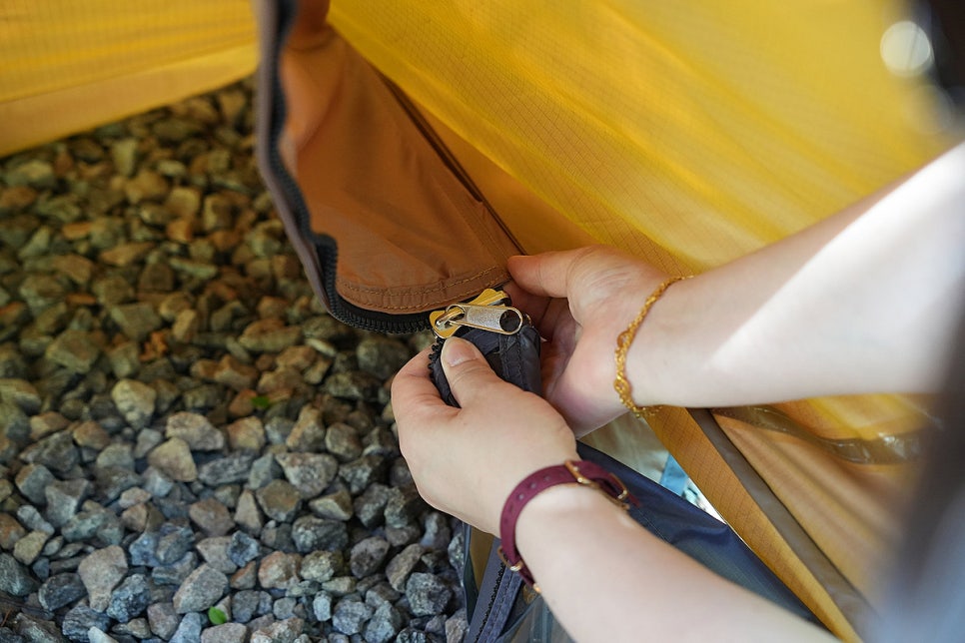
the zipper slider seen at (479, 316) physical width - 1.4 centimetres
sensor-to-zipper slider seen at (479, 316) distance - 62.6 centimetres
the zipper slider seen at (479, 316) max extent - 4.2 centimetres
